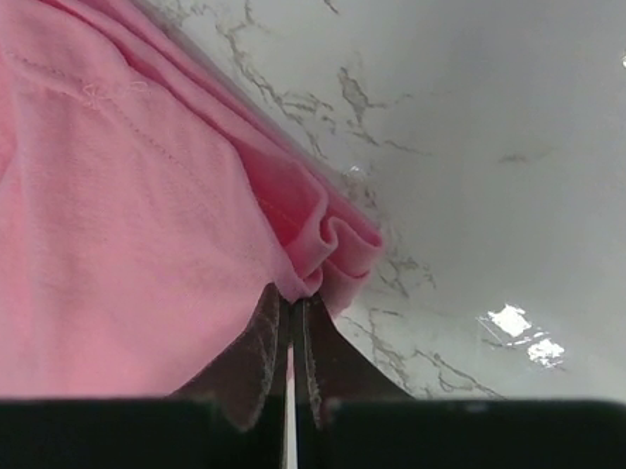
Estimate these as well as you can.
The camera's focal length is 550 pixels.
Could you tell me how far apart the spot at (172,255) and the spot at (62,288) really are?
Approximately 50 mm.

Which is closest to the camera between the spot at (279,402) and the spot at (23,358)?
The spot at (279,402) sits closer.

what is distance between the spot at (112,35) and the spot at (406,330)
Looks like 112 mm.

